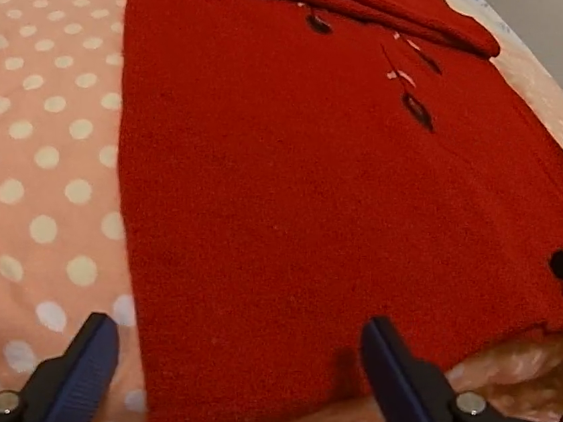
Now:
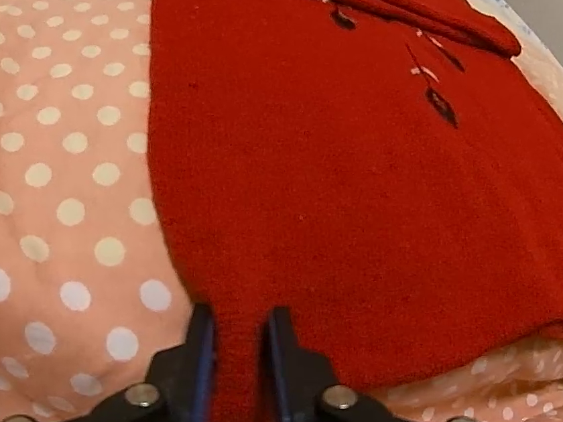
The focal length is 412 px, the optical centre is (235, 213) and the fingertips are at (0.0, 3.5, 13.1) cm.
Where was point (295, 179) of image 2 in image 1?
[268, 190]
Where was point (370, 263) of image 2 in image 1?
[346, 272]
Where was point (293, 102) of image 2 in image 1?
[265, 110]
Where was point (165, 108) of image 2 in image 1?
[137, 120]
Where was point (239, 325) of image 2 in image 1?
[211, 338]
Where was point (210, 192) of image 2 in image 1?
[182, 206]
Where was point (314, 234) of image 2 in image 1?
[289, 244]
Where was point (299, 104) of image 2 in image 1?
[272, 113]
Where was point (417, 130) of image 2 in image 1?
[392, 135]
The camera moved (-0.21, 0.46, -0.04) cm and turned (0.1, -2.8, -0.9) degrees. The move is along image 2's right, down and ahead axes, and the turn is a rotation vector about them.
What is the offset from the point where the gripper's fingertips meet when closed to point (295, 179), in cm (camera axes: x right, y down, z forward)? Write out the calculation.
Match in image 1: (268, 190)
Lens distortion: small
Without the rotation = (268, 190) rotated by (-0.1, 2.8, 0.9) degrees = (289, 191)
Shift in y = 191 - 179 = 12 px
Pixels from centre = 191 - 213 = -22 px
Depth = (focal length · move down - pixels from centre · move ahead) / shift = (412 · 0.46 - (-22) · (-0.04)) / 12 = (189.52 - 0.88) / 12 = 188.64 / 12 = 15.7 cm
Right of the camera = (x - centre x) · depth / focal length = (295 - 235) · 15.7 / 412 = 2.3 cm
Down from the camera = (y - centre y) · depth / focal length = (179 - 213) · 15.7 / 412 = -1.3 cm
From the fingertips = (right, down, depth) - fingertips = (2.3, -1.3, 15.7) - (0.0, 3.5, 13.1) = (2.3, -4.8, 2.6) cm
If I closed now, would that point be between the fingertips? no
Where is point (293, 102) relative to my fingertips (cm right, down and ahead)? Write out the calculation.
Match in image 1: (265, 110)
Lens distortion: small
Without the rotation = (265, 110) rotated by (-0.1, 2.8, 0.9) degrees = (287, 111)
Shift in y = 111 - 102 = 9 px, too small to triangulate
Depth ≈ 17.3 cm
Right of the camera ≈ 2.5 cm
Down from the camera ≈ -4.9 cm
From the fingertips = (right, down, depth) - fingertips = (2.5, -4.9, 17.3) - (0.0, 3.5, 13.1) = (2.5, -8.4, 4.2) cm
If I closed now, would that point be between the fingertips? no
